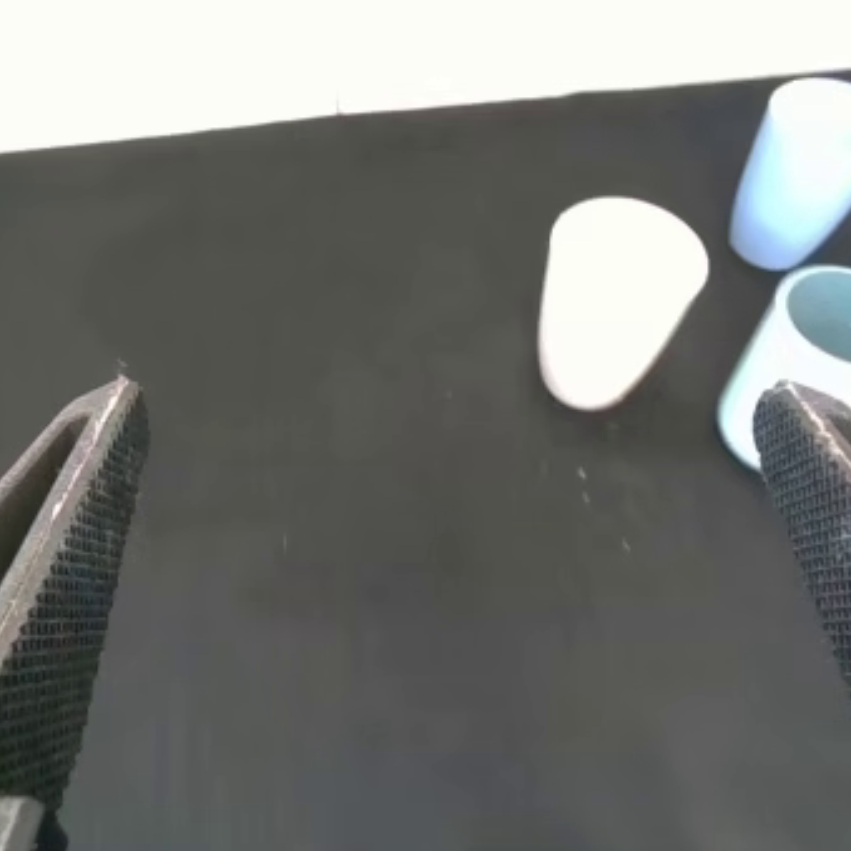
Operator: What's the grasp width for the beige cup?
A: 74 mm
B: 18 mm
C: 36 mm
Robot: A: 74 mm
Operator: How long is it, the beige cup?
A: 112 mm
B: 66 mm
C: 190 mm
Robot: A: 112 mm
